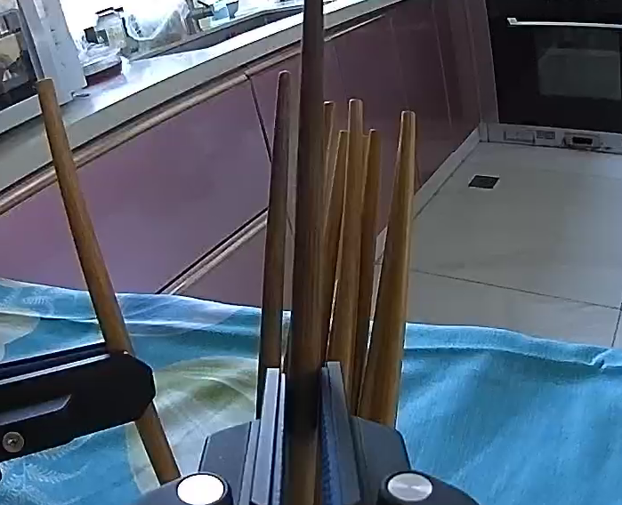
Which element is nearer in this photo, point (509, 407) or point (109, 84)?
point (509, 407)

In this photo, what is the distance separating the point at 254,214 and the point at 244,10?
3.074ft

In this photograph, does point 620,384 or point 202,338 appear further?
point 202,338

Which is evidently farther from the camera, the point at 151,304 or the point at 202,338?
the point at 151,304

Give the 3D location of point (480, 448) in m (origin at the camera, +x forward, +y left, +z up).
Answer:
(0.269, -0.091, -0.105)

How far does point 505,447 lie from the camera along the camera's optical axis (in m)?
0.266

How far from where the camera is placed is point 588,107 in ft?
6.616

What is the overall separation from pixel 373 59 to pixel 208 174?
742mm

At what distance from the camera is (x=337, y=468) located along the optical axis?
8.6cm

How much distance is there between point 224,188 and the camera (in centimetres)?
112.8

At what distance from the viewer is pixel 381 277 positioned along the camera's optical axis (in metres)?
0.164

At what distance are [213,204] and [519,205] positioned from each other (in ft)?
4.015

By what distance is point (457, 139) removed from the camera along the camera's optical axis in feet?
7.147

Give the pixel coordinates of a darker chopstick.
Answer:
[308, 188]

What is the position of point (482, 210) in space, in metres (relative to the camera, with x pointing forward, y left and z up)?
(1.904, -0.620, 0.152)

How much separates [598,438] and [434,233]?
161.6 centimetres

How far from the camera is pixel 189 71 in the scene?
39.37 inches

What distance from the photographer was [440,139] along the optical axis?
204.0 centimetres
